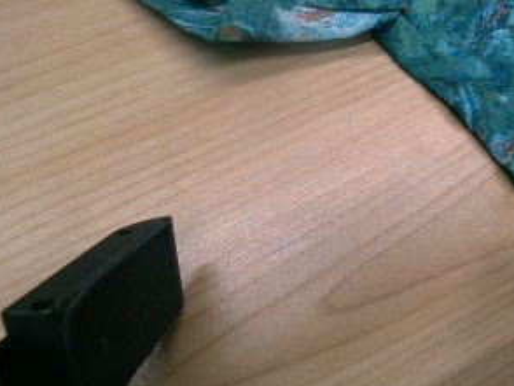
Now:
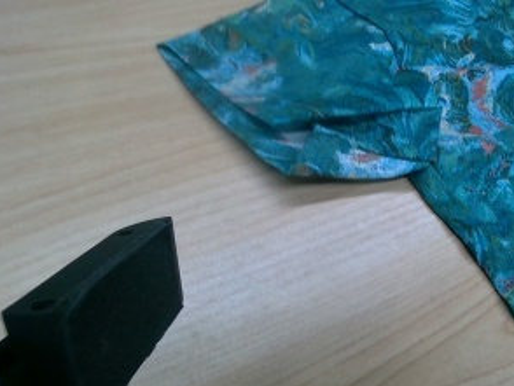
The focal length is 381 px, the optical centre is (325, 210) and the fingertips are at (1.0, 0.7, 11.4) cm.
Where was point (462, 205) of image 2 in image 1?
[445, 59]
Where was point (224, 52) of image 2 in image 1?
out of view
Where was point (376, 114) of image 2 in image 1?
out of view
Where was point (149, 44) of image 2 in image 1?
out of view
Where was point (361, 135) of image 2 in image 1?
out of view
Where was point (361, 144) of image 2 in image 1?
[310, 1]
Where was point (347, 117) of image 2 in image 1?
out of view
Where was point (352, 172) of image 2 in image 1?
[297, 31]
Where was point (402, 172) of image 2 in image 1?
[365, 27]
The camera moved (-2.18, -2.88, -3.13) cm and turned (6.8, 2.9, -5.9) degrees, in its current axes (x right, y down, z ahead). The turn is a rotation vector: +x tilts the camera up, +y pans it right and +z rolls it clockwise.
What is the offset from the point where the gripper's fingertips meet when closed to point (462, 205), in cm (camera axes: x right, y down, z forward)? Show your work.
Same point in image 1: (445, 59)
Lens distortion: small
Without the rotation = (445, 59) rotated by (-6.8, -2.9, 5.9) degrees = (432, 122)
Parallax in y = 122 - 205 = -83 px
Pixels from centre = 122 - 210 = -88 px
Depth = (focal length · move down - pixels from centre · move ahead) / parallax = (381 · (-2.88) - (-88) · (-3.13)) / (-83) = (-1097.28 - 275.44) / (-83) = -1372.72 / (-83) = 16.5 cm
Right of the camera = (x - centre x) · depth / focal length = (462 - 325) · 16.5 / 381 = 5.9 cm
Down from the camera = (y - centre y) · depth / focal length = (205 - 210) · 16.5 / 381 = -0.2 cm
Offset = (right, down, depth) - fingertips = (5.9, -0.2, 16.5) - (1.0, 0.7, 11.4) = (4.9, -0.9, 5.1) cm
Between the fingers? no
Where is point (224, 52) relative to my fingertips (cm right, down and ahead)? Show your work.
Same point in image 1: out of view, so can't triangulate
Depth ≈ 21.2 cm
Right of the camera = (x - centre x) · depth / focal length = (224 - 325) · 21.2 / 381 = -5.6 cm
Down from the camera = (y - centre y) · depth / focal length = (52 - 210) · 21.2 / 381 = -8.8 cm
Offset = (right, down, depth) - fingertips = (-5.6, -8.8, 21.2) - (1.0, 0.7, 11.4) = (-6.6, -9.5, 9.8) cm
Between the fingers? no
